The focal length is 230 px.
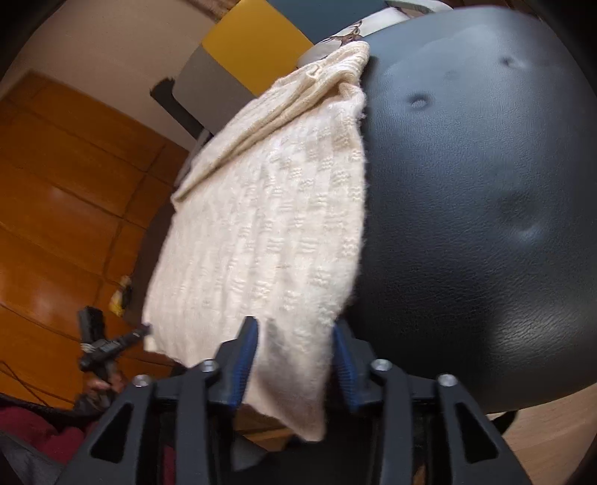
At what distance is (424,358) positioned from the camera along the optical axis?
3.60 inches

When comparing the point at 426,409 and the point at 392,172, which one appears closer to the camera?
the point at 426,409

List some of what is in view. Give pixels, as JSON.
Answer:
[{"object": "wood floor", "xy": [56, 238]}]

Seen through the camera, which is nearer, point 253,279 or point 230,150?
point 253,279

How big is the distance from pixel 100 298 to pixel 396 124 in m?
1.473

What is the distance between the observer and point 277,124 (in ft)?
0.830

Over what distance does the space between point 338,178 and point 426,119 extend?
89 millimetres

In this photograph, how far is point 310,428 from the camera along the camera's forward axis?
0.127 metres

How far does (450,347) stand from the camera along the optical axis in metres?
0.084

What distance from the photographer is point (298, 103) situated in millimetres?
225

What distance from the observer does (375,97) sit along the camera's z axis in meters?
0.179

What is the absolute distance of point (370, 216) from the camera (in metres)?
0.142

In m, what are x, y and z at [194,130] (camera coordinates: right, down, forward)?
(-0.616, -0.789, 1.139)

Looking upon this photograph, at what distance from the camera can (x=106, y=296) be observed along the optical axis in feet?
3.210

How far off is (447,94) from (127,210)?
62.87 inches

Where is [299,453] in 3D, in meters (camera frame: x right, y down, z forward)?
(0.003, 0.166, 0.147)

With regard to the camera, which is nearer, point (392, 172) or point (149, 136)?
point (392, 172)

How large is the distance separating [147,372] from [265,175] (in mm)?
1542
